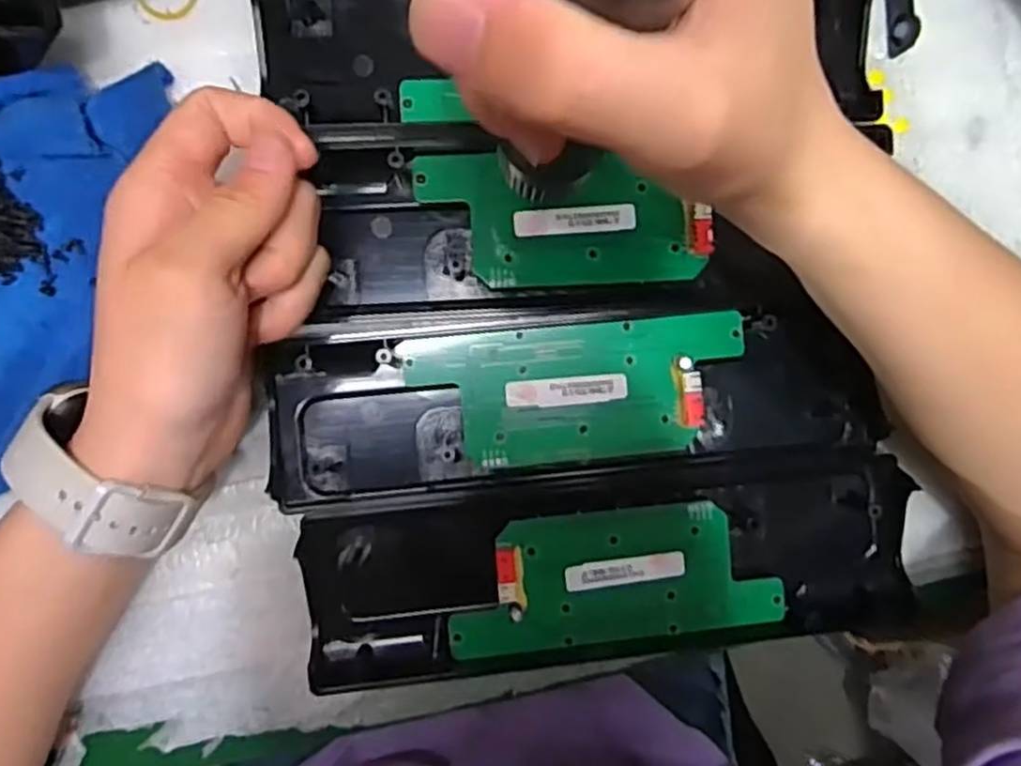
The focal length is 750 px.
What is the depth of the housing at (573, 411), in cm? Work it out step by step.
Edges: (271, 446), (871, 379)
Physical span ≈ 24.7 cm
Span in pixels = √((871 - 271)² + (446 - 379)²) = 604 px
Depth = focal length · physical span / span in pixels = 750 · 24.7 / 604 = 30.7 cm
